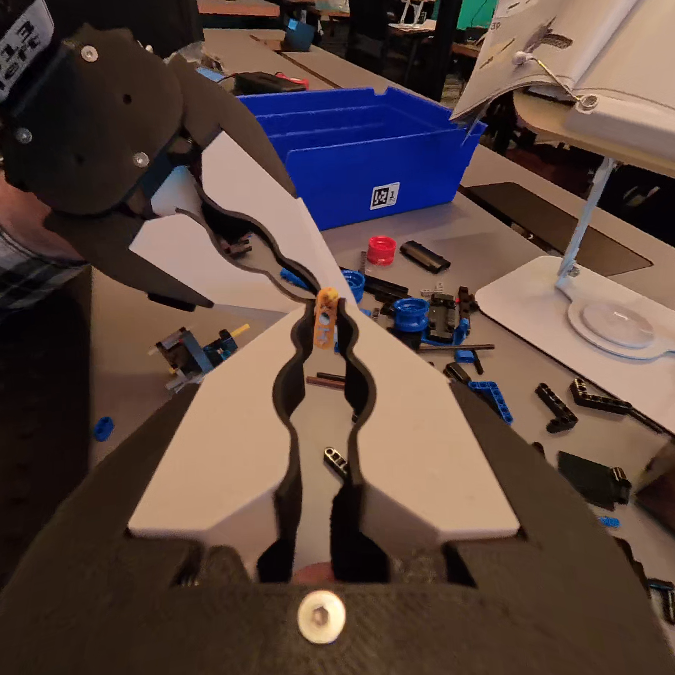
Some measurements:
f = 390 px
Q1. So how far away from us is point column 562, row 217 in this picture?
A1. 56.6cm, roughly.

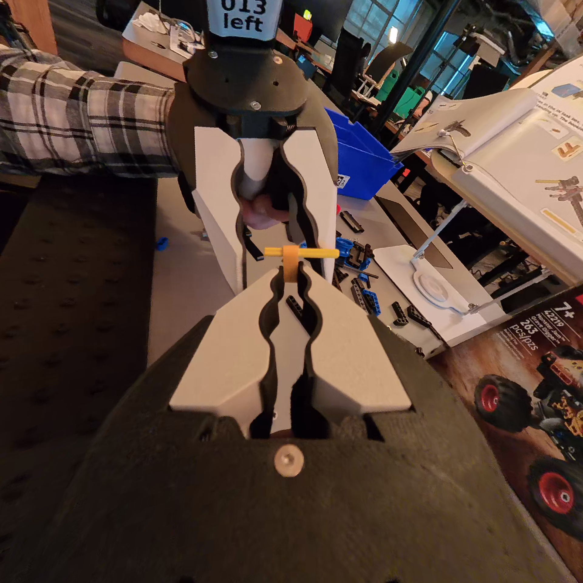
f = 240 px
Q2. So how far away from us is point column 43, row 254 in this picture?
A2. 19.0cm, roughly.

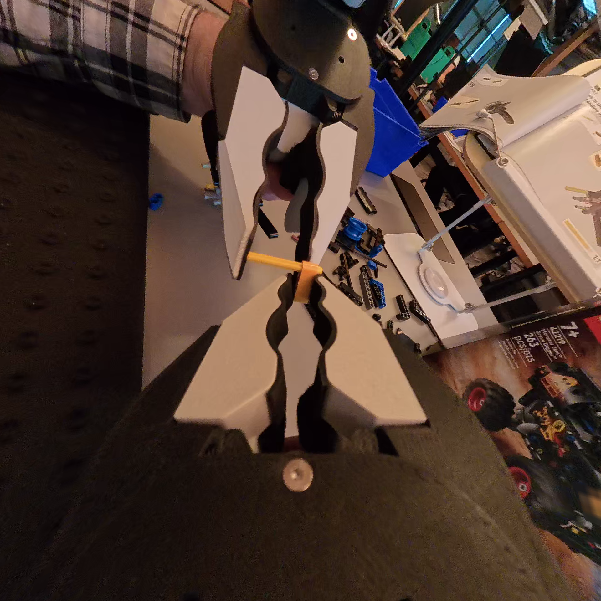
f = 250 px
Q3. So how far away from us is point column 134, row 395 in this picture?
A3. 14.7cm, roughly.

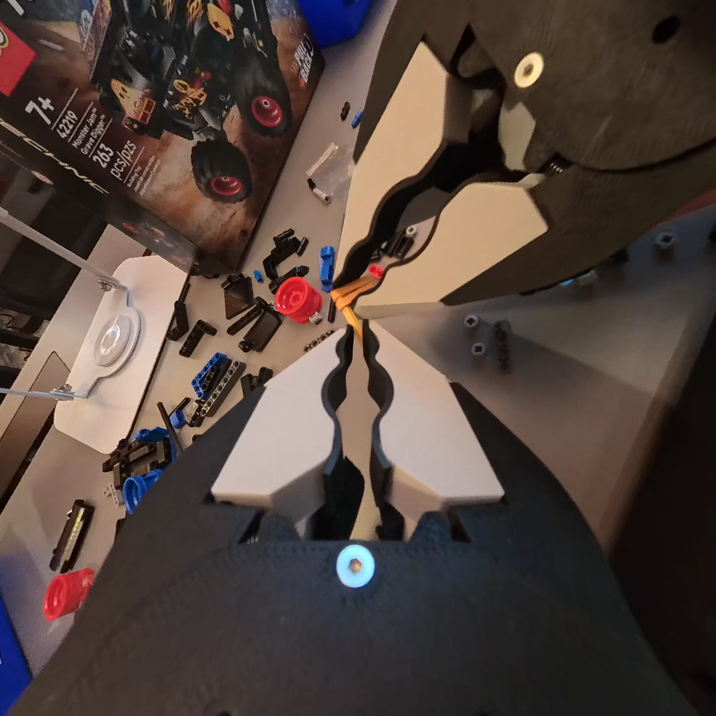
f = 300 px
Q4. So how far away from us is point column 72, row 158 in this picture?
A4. 18.2cm, roughly.

